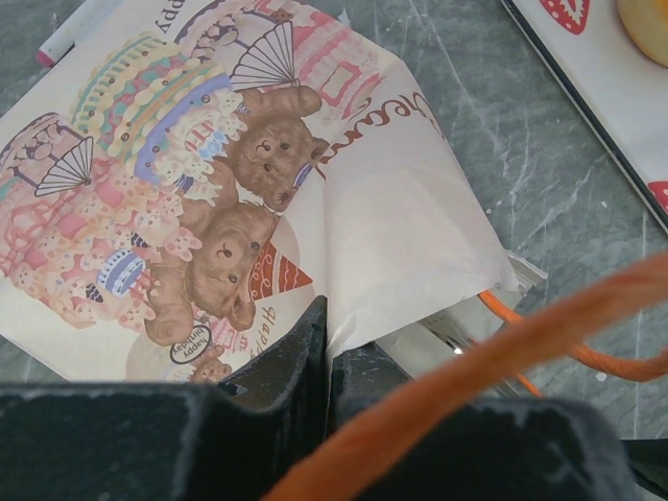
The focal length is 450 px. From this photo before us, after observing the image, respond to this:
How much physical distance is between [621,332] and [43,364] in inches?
16.13

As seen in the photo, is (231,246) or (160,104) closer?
(231,246)

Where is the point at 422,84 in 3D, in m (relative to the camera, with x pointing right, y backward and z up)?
(0.070, -0.354, 0.132)

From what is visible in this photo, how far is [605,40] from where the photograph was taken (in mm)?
362

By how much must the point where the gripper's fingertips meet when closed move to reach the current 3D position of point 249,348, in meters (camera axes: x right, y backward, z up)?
(-0.049, -0.113, -0.038)

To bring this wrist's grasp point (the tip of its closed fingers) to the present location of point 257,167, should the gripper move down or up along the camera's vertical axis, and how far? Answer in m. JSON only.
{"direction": "up", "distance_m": 0.072}

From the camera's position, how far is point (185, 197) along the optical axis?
0.30m

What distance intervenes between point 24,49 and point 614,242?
1.555ft

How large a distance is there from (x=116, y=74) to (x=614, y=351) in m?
0.42

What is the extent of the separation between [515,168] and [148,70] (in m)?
0.28

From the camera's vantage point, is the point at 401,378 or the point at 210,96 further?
the point at 210,96

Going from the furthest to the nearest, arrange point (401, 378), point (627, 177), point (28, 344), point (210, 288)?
point (627, 177) → point (28, 344) → point (210, 288) → point (401, 378)

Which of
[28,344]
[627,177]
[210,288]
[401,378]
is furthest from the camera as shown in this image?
[627,177]

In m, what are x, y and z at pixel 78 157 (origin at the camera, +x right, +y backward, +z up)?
(-0.179, -0.323, 0.066)

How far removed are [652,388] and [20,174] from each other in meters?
0.48

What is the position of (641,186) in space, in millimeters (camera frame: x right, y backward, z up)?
(232, -327, 48)

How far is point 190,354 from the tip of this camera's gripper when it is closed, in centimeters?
16.2

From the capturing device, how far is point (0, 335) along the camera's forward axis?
31.2 cm

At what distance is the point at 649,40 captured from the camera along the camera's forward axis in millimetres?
339

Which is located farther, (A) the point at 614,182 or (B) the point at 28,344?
(A) the point at 614,182

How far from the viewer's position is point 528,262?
329 mm

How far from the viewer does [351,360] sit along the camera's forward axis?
9.4cm

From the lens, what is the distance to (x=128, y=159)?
316 millimetres

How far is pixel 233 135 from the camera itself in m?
0.30

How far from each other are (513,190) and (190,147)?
23.8 cm

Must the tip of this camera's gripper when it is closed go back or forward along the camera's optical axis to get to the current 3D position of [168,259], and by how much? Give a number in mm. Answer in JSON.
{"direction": "forward", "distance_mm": 147}

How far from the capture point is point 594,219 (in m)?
0.34
